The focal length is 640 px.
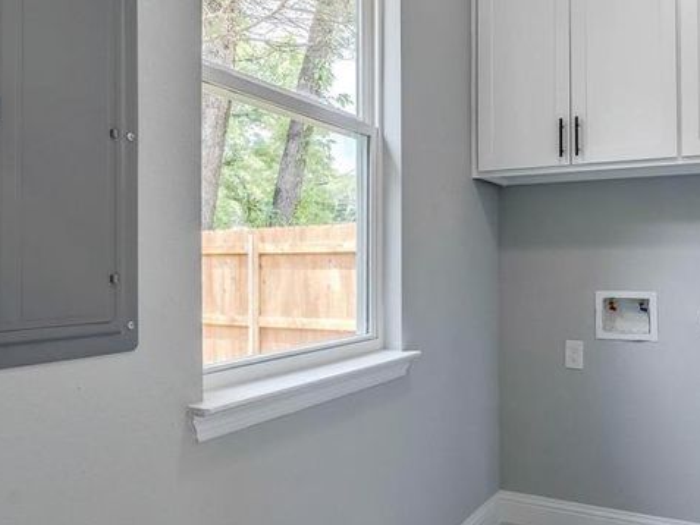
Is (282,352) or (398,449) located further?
(398,449)

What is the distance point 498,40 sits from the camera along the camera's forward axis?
2500 millimetres

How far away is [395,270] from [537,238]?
95 cm

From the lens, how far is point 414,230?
2143 millimetres

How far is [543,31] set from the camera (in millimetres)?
2399

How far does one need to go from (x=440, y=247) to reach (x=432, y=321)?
0.91 feet

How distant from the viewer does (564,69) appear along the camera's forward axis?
2.35m

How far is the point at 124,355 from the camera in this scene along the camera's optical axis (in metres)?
1.19

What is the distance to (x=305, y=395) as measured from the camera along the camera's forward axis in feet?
5.14

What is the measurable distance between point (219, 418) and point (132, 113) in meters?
0.61

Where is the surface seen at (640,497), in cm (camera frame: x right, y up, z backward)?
(119, -96, -251)

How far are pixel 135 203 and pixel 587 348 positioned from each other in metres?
2.04

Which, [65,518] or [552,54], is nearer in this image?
[65,518]

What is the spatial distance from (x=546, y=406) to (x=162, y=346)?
1.95 meters

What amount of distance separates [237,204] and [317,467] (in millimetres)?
700

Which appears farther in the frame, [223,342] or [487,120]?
[487,120]

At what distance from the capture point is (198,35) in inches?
53.0

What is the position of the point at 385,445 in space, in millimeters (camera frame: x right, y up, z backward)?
(114, -560, -1967)

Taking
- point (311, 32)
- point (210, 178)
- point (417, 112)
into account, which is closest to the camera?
point (210, 178)

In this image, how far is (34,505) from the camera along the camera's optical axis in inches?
41.3

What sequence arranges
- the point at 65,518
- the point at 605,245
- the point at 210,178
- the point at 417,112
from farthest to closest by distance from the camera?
1. the point at 605,245
2. the point at 417,112
3. the point at 210,178
4. the point at 65,518

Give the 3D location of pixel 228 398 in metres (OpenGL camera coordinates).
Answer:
(-0.25, -0.28, -1.38)

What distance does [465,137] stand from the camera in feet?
8.24
